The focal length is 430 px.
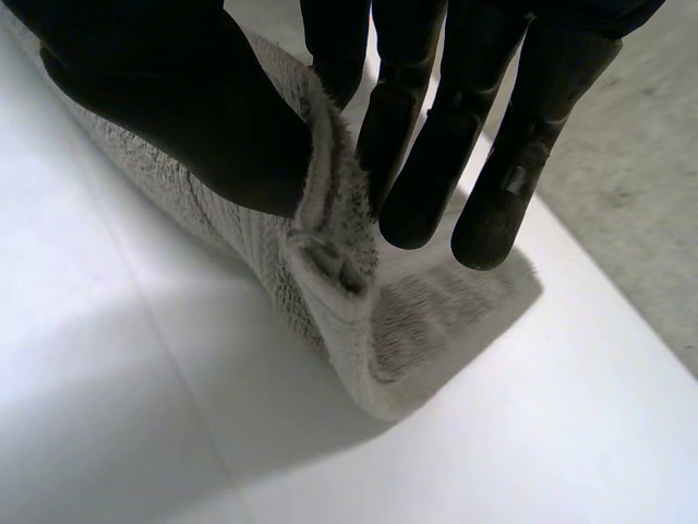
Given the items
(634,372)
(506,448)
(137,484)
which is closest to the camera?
(137,484)

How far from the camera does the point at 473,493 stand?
0.930ft

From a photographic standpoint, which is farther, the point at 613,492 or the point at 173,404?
the point at 613,492

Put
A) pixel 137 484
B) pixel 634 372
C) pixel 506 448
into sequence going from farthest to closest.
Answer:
pixel 634 372
pixel 506 448
pixel 137 484

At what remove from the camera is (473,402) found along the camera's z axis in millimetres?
319

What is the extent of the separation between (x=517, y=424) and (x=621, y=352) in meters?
0.201

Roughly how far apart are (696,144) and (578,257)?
0.554ft

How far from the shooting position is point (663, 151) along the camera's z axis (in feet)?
1.605

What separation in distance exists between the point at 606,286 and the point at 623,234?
71 millimetres

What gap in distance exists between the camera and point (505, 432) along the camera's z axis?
0.317 metres

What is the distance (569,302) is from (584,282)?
68 mm

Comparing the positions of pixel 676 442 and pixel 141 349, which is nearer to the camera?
pixel 141 349

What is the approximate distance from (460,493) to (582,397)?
16.5 cm

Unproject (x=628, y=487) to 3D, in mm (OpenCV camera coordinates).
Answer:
(228, 184, 342)

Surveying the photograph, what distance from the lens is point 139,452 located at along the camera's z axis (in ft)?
0.692

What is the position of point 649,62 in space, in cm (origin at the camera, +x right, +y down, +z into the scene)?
(34.7, -22.3, 48.5)

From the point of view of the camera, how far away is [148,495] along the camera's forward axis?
0.674ft

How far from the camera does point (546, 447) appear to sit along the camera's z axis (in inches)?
12.88

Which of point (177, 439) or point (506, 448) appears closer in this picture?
point (177, 439)

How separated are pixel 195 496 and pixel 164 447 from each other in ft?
0.095

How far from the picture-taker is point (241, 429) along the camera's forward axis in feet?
0.773

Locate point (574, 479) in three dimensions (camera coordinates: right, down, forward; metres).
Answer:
(0.174, 0.168, 0.323)

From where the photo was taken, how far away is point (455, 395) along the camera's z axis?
0.316m
